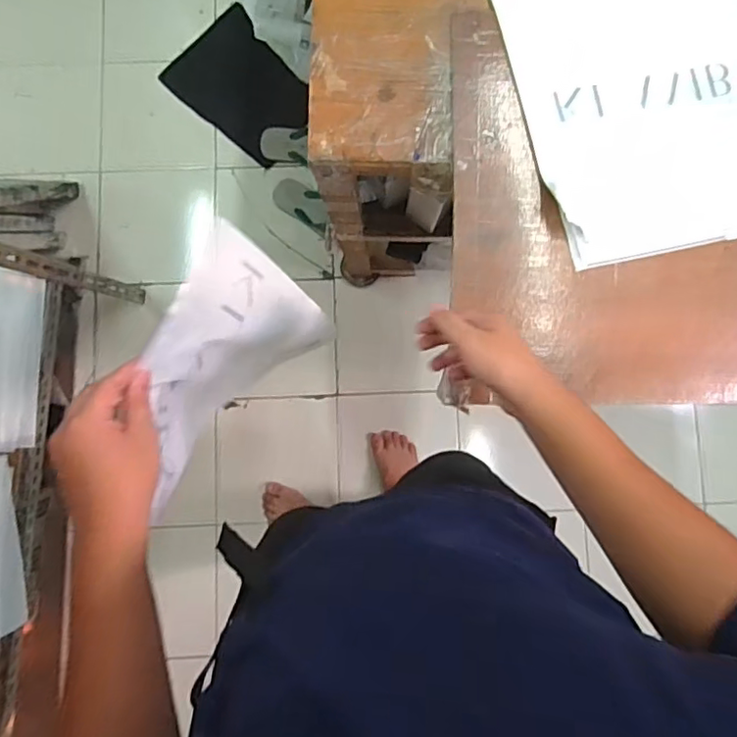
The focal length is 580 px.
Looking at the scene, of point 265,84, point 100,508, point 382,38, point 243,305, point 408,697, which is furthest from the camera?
point 265,84

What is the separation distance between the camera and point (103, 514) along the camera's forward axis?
460 millimetres

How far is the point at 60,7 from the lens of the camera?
1547 millimetres

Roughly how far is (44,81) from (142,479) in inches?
61.60

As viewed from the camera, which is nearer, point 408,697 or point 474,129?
point 408,697

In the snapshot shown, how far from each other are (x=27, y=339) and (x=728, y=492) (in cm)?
168.8

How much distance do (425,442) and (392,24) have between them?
1035mm

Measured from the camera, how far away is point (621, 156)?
2.142ft

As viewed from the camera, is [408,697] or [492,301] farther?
[492,301]

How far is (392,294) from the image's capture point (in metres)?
1.47

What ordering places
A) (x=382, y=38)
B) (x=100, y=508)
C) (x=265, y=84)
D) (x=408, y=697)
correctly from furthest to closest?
(x=265, y=84), (x=382, y=38), (x=100, y=508), (x=408, y=697)

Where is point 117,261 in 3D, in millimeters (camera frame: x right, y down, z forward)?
(-659, -294, 1548)

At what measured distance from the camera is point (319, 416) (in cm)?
151.0

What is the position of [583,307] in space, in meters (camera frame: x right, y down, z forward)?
(0.249, -0.073, 0.652)

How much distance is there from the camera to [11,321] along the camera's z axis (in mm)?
1088

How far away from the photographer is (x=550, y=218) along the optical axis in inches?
25.61

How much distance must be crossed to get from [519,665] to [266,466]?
4.197 ft

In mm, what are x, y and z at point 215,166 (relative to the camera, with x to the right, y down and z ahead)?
(-404, -546, 1515)

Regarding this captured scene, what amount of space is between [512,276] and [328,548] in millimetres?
355

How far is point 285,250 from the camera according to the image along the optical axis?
1.55 meters

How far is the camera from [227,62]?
1496 millimetres

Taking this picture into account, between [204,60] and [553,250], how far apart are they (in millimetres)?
1284

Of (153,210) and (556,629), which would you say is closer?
(556,629)
